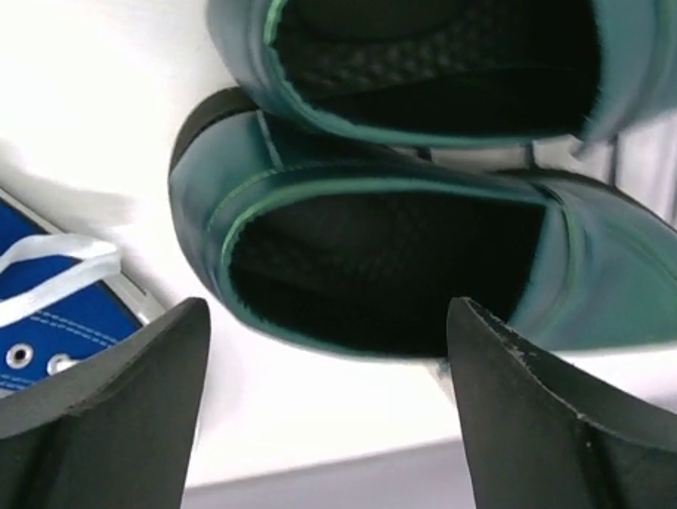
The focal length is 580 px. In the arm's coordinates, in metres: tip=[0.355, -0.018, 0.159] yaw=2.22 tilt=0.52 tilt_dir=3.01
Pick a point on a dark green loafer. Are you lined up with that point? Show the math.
Dark green loafer: pixel (336, 243)
Where the gripper would land: (214, 141)
Gap right in the picture ≈ 0.041 m
Gap up in the picture ≈ -0.037 m
Picture right, in the arm's axes = (cos(yaw), sin(yaw)) = (cos(2.22), sin(2.22)) = (-0.605, 0.797)
Picture up, in the arm's axes = (-sin(yaw), cos(yaw)) = (-0.797, -0.605)
Move = gap right · picture right + gap up · picture up = 0.041 · (-0.605, 0.797) + (-0.037) · (-0.797, -0.605) = (0.005, 0.055) m
New position = tip + move = (0.355, -0.018) + (0.005, 0.055) = (0.360, 0.037) m
Length of the move = √(0.005² + 0.055²) = 0.055 m
Lined up (within 0.02 m)? 0.055 ≥ 0.02, so no
